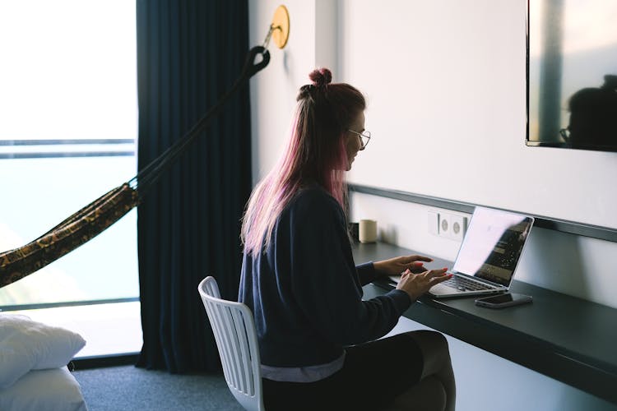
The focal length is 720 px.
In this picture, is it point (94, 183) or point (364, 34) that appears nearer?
point (364, 34)

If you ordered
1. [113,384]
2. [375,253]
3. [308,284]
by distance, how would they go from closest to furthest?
[308,284]
[375,253]
[113,384]

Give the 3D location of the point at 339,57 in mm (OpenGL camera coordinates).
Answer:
(125, 600, -2916)

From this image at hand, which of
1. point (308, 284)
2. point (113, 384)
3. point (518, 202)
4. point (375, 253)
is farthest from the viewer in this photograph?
point (113, 384)

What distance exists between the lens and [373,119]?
272 cm

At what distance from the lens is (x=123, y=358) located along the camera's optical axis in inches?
136

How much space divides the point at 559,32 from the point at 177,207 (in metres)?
2.08

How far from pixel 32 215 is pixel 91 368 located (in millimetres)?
834

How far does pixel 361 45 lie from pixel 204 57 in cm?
93

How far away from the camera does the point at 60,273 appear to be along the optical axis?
12.2 ft

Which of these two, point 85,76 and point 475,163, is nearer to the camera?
point 475,163

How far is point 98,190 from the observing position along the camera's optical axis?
367 centimetres

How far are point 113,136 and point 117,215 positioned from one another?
0.99 meters

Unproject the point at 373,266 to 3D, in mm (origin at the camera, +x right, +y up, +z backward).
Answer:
(183, -173, -2041)

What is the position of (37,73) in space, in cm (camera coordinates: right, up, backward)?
(-131, 64, -349)

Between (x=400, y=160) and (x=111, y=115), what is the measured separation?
1680mm

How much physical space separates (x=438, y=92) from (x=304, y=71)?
0.79 m

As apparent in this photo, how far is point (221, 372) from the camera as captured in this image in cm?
336

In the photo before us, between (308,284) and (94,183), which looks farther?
(94,183)

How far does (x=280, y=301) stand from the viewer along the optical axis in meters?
1.64

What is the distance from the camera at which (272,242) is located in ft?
5.35

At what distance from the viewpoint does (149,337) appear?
3.39 m

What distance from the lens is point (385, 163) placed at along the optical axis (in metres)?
2.65
